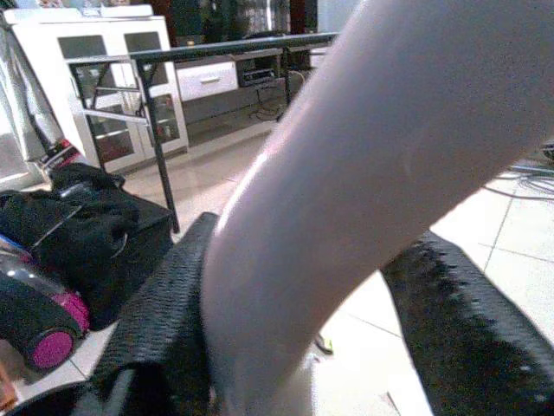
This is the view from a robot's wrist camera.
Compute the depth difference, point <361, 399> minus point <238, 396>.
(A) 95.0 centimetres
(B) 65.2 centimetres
B
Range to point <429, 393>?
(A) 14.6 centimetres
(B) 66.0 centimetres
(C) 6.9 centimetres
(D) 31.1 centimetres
C
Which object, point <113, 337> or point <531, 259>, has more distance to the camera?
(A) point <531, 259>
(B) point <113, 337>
A
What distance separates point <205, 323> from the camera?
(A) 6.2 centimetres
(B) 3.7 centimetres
A
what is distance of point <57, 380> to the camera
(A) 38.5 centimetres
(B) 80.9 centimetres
B
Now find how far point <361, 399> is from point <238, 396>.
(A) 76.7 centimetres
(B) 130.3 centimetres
A
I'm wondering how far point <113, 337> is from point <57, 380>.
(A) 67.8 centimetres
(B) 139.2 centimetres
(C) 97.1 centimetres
C
